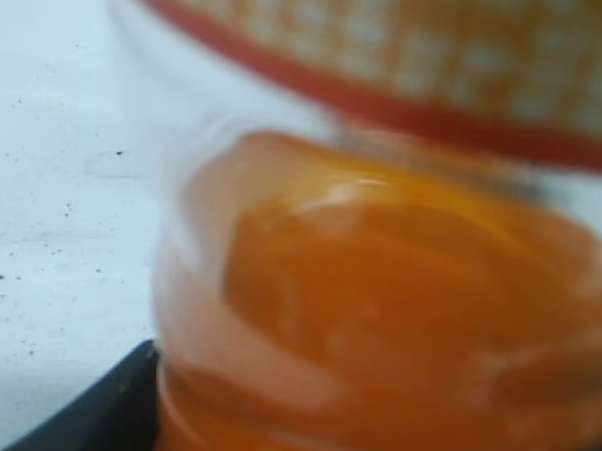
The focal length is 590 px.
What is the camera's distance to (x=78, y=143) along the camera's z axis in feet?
0.86

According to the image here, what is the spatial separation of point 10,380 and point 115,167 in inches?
4.23

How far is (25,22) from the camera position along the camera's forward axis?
0.33 metres

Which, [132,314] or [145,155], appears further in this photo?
[145,155]

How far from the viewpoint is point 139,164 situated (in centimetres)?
26.0

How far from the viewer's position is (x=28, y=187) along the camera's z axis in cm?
23.6

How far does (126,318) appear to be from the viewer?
0.647 ft

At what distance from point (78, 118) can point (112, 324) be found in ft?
0.41

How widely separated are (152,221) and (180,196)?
1.7cm

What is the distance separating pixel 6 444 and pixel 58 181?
0.11 meters

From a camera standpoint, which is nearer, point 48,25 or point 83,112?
point 83,112

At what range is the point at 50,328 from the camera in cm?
19.0

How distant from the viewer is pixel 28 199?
0.762 feet

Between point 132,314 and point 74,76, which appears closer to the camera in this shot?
point 132,314

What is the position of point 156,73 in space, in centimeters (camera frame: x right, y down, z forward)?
(-7.6, -8.0, 31.4)

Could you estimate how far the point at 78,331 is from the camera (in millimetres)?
191

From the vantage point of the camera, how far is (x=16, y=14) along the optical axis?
1.104 ft

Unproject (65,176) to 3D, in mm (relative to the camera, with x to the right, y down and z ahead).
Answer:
(-97, -20, 245)

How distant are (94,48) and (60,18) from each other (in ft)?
0.12

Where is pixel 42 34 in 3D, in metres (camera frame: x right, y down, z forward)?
(-0.141, -0.104, 0.328)

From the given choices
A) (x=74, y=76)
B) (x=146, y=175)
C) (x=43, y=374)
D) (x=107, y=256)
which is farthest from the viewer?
(x=74, y=76)

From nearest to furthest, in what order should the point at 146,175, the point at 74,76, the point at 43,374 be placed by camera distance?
the point at 43,374 < the point at 146,175 < the point at 74,76

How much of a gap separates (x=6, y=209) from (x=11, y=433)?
9.5 cm
